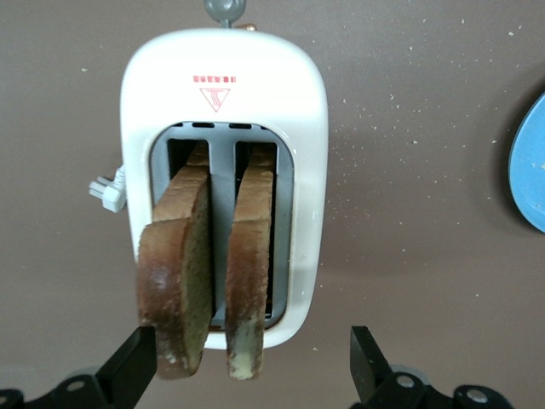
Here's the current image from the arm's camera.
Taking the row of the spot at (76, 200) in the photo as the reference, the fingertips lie below it.
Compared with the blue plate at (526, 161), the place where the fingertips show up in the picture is lower.
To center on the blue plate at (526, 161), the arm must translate right.
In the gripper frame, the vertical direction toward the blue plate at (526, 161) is up.
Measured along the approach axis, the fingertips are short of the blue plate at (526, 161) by 0.189 m.
